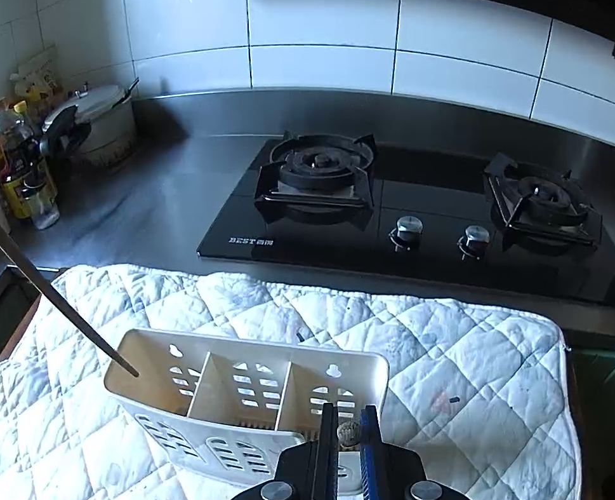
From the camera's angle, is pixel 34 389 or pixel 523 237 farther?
pixel 523 237

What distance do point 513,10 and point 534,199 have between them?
0.432 m

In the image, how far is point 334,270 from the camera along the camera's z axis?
1.832 feet

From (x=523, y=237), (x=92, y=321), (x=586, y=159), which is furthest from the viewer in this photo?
(x=586, y=159)

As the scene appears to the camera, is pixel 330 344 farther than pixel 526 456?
Yes

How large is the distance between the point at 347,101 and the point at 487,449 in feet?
2.505

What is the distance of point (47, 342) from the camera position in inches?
17.63

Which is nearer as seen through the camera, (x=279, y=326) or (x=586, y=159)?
(x=279, y=326)

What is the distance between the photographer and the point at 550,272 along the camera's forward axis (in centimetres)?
54.4

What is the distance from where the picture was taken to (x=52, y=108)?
86.0 cm

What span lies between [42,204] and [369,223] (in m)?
0.676

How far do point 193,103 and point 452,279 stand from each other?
0.754m

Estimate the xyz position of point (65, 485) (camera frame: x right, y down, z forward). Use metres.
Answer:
(-0.266, 0.229, 0.298)

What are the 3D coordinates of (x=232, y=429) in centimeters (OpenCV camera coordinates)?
(-4.7, 10.6, 21.6)

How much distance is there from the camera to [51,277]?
0.612m

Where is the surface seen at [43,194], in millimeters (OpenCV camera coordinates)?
(-561, -144, 692)

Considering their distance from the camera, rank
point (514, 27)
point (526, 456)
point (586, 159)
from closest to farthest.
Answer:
point (526, 456) < point (514, 27) < point (586, 159)

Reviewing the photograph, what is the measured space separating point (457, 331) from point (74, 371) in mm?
478

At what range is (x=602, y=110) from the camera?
27.65 inches

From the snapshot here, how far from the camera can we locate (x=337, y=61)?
2.699 ft

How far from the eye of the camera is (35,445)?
13.06 inches

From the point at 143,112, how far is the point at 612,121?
1.190 meters

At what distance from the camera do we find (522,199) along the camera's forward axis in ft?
1.982
